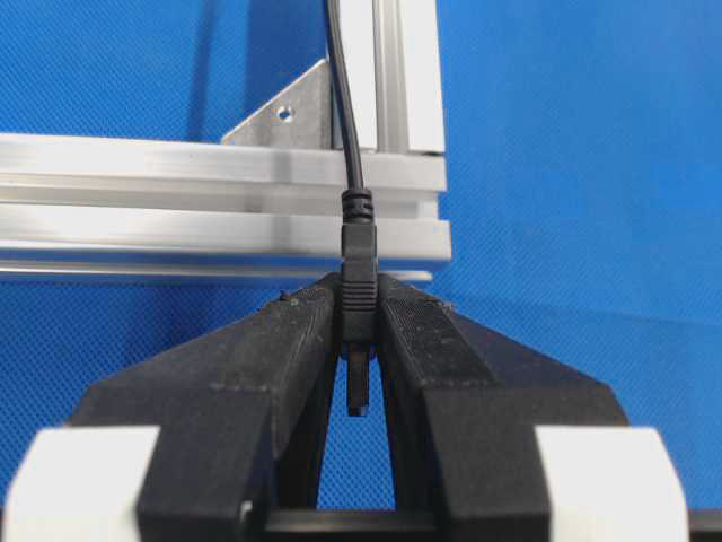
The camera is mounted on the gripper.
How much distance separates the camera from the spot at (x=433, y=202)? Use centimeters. 20.0 cm
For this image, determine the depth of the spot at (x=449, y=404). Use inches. 2.8 in
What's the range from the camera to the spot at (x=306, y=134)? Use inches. 7.9 in
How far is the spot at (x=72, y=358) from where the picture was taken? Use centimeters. 18.8 cm
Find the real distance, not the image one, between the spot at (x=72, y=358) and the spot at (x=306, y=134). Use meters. 0.087 m
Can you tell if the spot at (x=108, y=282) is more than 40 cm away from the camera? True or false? false
